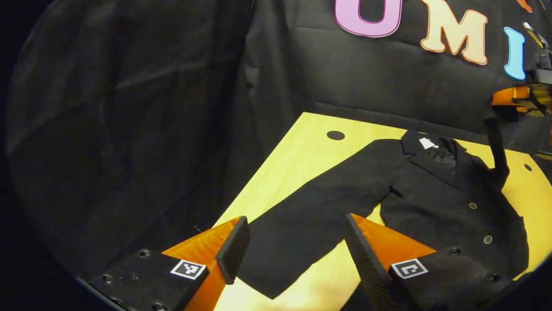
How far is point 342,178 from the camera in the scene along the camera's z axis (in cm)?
36.9

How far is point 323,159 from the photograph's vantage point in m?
0.435

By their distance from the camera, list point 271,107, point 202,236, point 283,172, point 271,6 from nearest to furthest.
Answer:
1. point 202,236
2. point 283,172
3. point 271,6
4. point 271,107

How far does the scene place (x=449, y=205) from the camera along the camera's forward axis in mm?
263

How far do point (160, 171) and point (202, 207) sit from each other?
10.56 inches

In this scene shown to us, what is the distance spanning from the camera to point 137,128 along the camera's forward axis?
1.164 feet

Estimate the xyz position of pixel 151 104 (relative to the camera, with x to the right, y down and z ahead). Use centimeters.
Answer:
(-28.6, -11.8, 37.2)

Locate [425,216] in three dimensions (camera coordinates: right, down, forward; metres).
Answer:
(0.245, 0.128, 0.252)

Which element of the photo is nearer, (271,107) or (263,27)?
(263,27)

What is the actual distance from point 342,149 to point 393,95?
0.430 m

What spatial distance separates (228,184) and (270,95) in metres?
0.477

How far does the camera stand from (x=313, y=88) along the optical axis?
2.554ft

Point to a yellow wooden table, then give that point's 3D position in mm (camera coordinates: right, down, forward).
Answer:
[300, 156], at (54, 2, 448)

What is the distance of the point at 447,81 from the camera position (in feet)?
1.635

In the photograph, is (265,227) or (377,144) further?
(377,144)

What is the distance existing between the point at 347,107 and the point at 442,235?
0.673 m

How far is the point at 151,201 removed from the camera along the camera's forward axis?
0.428 meters

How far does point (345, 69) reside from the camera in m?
0.674

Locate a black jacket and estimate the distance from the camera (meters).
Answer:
(450, 199), 0.274 meters
